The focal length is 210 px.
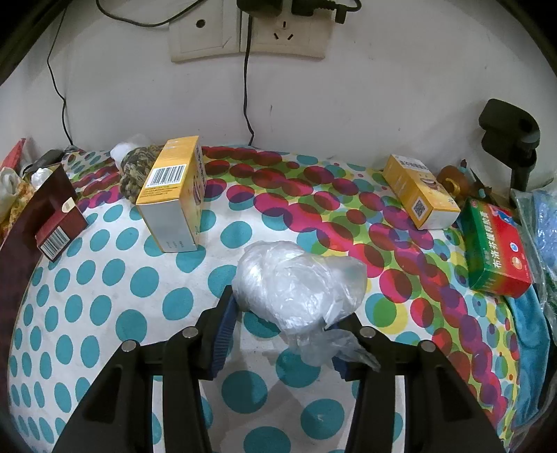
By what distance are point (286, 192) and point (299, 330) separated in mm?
135

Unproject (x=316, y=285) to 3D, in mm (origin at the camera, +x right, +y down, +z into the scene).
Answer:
(16, 20, 86)

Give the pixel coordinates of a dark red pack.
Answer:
(59, 223)

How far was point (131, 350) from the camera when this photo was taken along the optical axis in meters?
0.058

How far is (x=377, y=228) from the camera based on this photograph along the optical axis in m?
0.171

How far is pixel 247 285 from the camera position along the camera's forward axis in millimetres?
96

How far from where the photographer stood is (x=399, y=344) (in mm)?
70

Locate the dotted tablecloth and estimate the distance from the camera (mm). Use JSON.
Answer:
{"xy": [104, 278], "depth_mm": 123}

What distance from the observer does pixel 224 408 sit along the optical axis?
82mm

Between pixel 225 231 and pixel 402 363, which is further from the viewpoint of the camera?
pixel 225 231

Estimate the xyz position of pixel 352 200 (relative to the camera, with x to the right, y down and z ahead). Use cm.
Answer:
(7.0, -3.3, 19.1)

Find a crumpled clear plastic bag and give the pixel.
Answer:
(296, 278)

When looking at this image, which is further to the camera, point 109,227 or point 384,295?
point 109,227

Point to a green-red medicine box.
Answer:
(497,251)

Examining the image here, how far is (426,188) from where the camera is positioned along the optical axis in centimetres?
16.6

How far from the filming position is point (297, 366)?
0.101 metres

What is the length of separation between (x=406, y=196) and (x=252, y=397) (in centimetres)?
21.1

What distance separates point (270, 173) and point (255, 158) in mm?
36

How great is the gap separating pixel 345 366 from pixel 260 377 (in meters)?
0.054

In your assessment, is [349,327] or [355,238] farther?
[355,238]

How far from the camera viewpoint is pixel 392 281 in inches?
5.41
